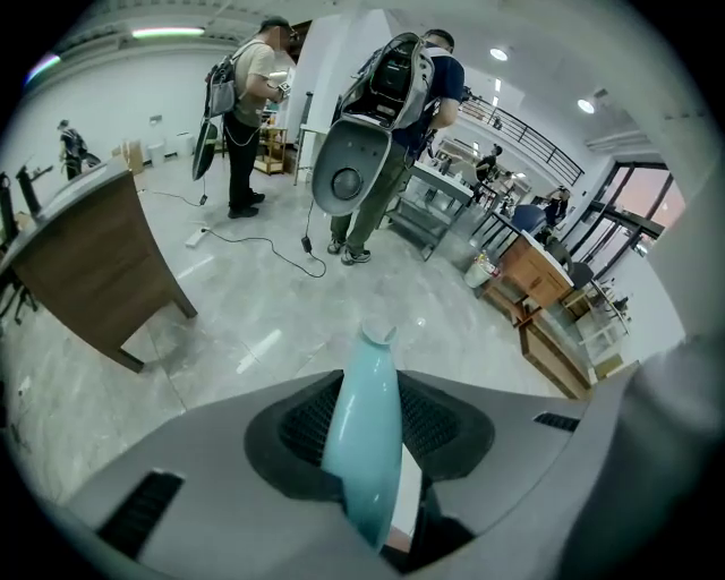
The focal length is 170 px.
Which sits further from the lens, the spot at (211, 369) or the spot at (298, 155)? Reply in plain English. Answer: Probably the spot at (298, 155).
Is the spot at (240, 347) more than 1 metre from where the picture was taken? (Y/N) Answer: N
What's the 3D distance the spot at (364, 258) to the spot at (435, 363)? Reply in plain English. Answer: I get 0.87 metres.
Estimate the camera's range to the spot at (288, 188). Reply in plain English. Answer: About 1.82 metres from the camera.
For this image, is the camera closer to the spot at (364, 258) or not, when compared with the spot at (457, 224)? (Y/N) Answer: Y
